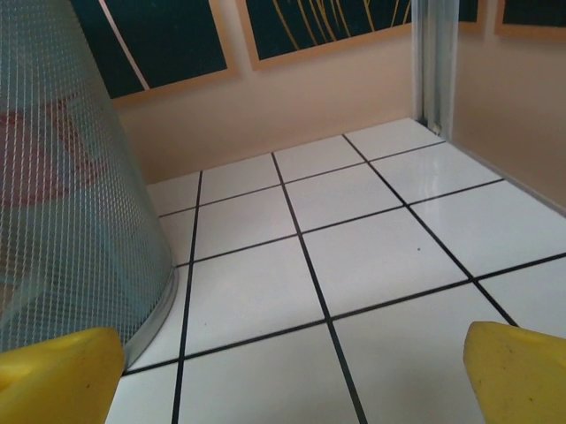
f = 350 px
3D dist point <57, 140> to point <505, 336>: 8 inches.
range to point <60, 405>: 3 inches.
range to point <526, 266>: 9 inches.
point <524, 226> range from camera: 10 inches.
additional distance point <547, 105> beyond point <57, 140>: 6 inches.
